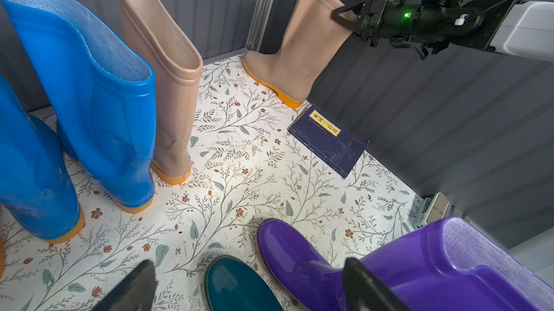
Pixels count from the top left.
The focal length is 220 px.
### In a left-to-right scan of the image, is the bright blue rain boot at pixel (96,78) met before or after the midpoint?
Before

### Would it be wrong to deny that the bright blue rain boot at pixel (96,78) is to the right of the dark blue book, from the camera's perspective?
No

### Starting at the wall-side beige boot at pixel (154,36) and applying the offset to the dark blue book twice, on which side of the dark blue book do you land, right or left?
Right

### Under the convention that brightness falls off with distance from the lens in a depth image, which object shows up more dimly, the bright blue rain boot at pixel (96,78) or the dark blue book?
The dark blue book

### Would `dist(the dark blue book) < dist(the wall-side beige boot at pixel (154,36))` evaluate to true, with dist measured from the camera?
No

